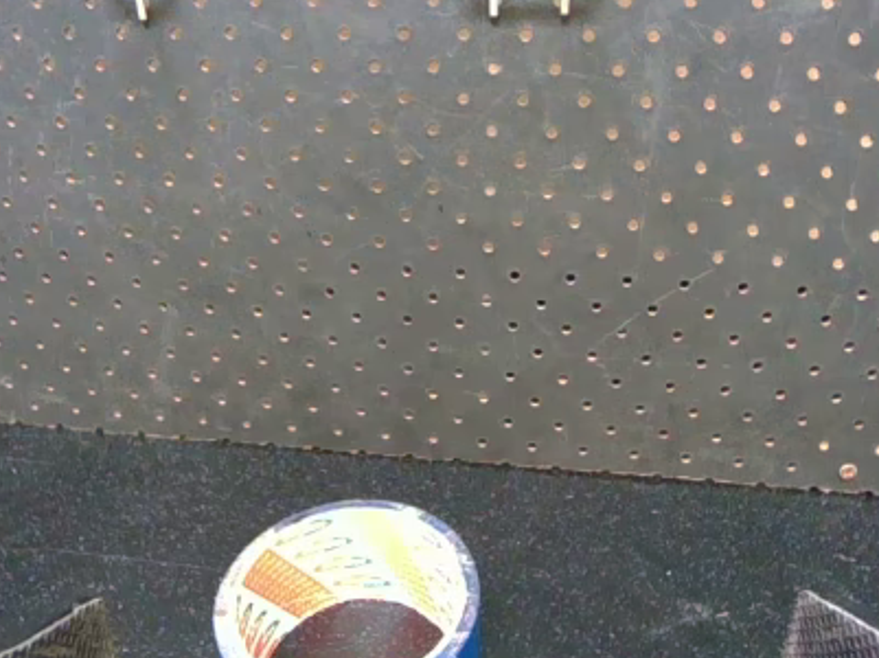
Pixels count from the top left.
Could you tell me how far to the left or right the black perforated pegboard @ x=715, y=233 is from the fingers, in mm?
110 millimetres to the right
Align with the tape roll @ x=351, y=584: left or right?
left
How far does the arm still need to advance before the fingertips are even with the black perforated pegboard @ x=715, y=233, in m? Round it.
about 0.23 metres
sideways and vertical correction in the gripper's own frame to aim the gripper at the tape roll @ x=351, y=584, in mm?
44 millimetres to the left, then 139 millimetres down
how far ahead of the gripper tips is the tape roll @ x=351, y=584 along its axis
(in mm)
about 148 millimetres
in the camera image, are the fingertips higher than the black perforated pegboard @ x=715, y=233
no
